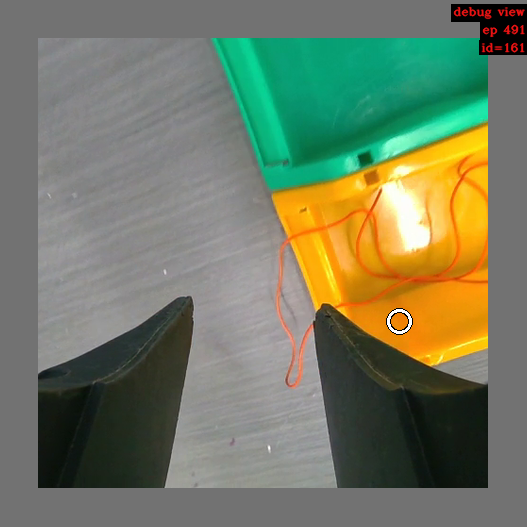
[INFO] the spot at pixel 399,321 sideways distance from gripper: right: 0.10m
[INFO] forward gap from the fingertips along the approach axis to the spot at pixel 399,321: 0.05m
